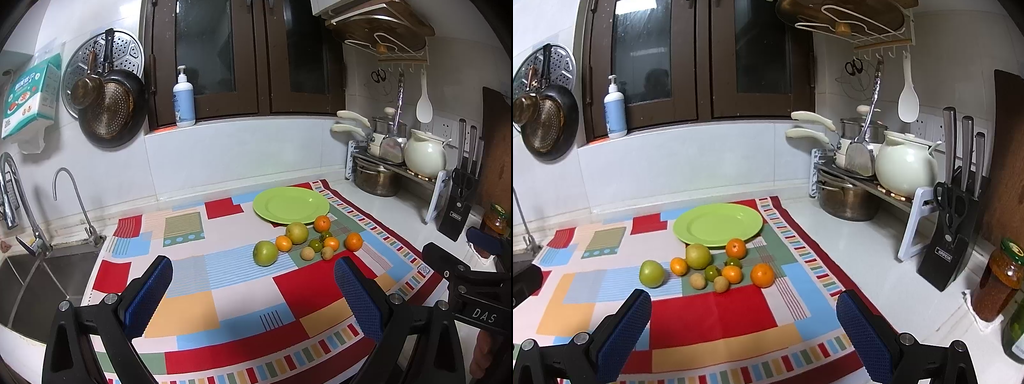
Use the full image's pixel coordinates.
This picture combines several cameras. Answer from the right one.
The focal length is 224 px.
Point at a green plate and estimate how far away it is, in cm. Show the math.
Position in the image: (717, 224)
Edges: (673, 231), (762, 219)
Apparent size = √((762 - 673)² + (231 - 219)²) = 90 px
Physical size ≈ 22.1 cm
Distance from the camera = focal length × physical size / apparent size = 224 × 22.1 / 90 = 55.0 cm
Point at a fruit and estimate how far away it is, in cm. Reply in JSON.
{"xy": [762, 274], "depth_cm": 36.1}
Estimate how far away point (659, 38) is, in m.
0.471
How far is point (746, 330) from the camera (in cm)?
29.4
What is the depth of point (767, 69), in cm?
60.0
